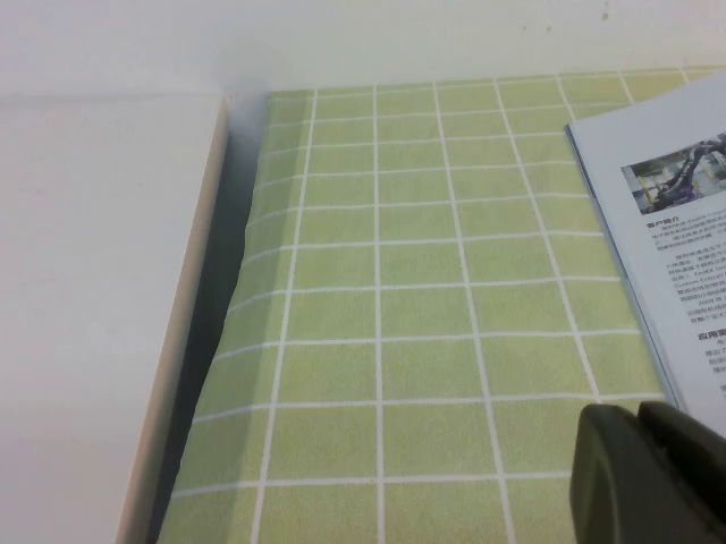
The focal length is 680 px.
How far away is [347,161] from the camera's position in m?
0.489

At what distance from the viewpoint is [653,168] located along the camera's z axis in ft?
1.431

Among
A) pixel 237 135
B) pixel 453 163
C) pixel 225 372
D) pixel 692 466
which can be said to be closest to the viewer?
pixel 692 466

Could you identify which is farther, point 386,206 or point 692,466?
point 386,206

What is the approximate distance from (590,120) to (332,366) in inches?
11.70

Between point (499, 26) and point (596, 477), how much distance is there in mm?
517

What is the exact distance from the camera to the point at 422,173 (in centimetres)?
46.9

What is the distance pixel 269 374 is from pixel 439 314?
0.094m

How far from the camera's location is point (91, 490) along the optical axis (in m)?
0.293

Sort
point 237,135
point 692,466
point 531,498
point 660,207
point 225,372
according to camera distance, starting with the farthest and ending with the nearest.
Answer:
point 237,135
point 660,207
point 225,372
point 531,498
point 692,466

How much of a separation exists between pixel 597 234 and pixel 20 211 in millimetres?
374

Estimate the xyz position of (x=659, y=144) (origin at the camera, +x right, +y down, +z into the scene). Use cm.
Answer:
(19.6, -8.9, 45.1)

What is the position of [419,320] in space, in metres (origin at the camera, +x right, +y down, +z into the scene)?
(0.031, 0.020, 0.357)

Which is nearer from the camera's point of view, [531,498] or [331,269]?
[531,498]

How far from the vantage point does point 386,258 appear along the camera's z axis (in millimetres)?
399

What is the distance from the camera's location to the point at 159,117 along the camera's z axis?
56.6 cm

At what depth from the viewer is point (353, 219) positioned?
1.417 ft

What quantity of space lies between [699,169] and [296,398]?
0.282m

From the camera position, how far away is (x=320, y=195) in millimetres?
457

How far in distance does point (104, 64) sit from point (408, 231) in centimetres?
32.7

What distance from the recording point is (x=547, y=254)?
392mm

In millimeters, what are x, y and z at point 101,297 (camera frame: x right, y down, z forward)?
(-146, 9, 391)

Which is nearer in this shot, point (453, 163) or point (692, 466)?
point (692, 466)
